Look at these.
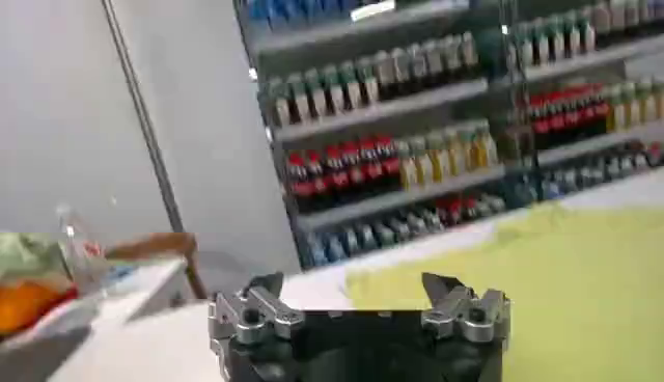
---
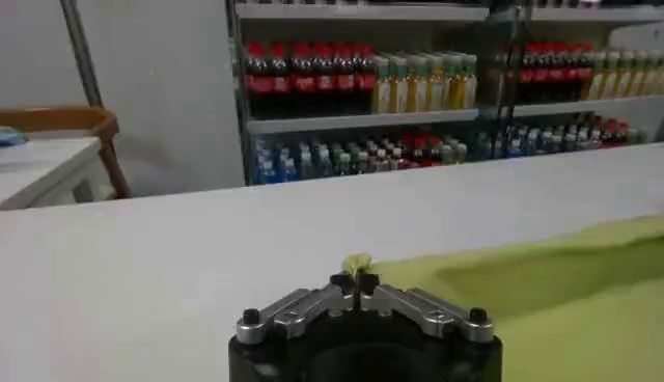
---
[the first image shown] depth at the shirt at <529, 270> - 0.37 meters
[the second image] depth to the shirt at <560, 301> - 0.27 meters
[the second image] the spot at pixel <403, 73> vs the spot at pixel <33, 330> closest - the spot at pixel <33, 330>
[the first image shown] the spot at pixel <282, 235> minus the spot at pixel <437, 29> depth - 0.66 meters
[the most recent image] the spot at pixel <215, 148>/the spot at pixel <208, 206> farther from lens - the spot at pixel <215, 148>
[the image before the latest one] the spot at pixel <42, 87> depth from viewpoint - 1.67 meters
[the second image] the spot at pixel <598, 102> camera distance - 1.51 meters
